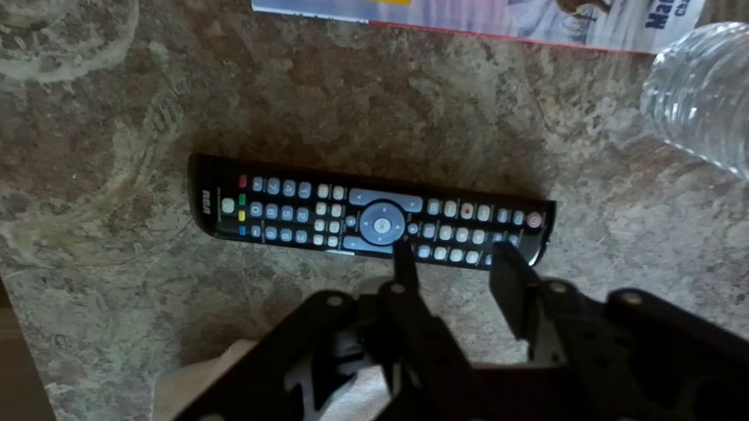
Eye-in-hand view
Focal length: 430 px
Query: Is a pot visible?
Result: nope
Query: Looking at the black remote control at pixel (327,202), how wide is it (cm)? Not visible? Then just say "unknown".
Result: It measures about 4.5 cm.
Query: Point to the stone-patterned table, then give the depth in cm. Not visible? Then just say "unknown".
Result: (303,105), 23.8 cm
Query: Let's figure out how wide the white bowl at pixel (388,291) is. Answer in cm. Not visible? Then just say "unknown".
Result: unknown
